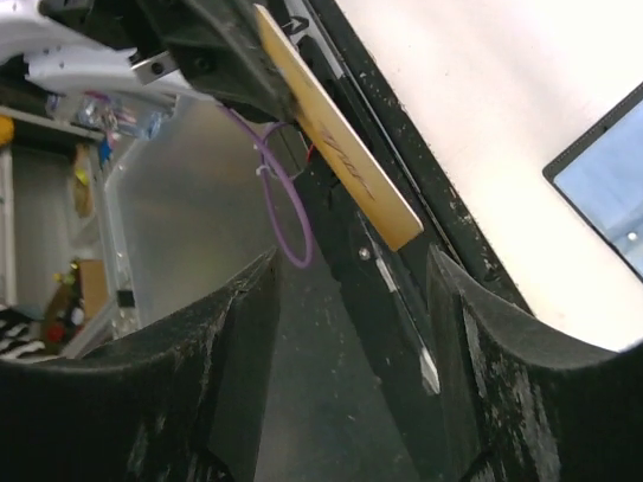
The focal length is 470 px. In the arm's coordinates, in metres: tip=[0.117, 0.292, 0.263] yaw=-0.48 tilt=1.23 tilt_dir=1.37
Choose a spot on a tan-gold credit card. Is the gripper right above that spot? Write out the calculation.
Tan-gold credit card: pixel (388, 212)
Where the gripper would land: (569, 296)
Gap right in the image ≈ 0.008 m (measured parallel to the ground, though from here the point appears left of the landing spot)
Gap up in the image ≈ 0.017 m
Image right, in the arm's axes = (cos(yaw), sin(yaw)) = (cos(-0.48), sin(-0.48)) = (0.887, -0.462)
Image up, in the arm's axes = (-sin(yaw), cos(yaw)) = (0.462, 0.887)
Move = gap right × image right + gap up × image up = 0.008 × (0.887, -0.462) + 0.017 × (0.462, 0.887) = (0.015, 0.011) m
Goal = tip + move = (0.117, 0.292) + (0.015, 0.011) = (0.132, 0.303) m
Length of the move = √(0.015² + 0.011²) = 0.019 m
Lined up (within 0.02 m)? 0.019 < 0.02, so yes
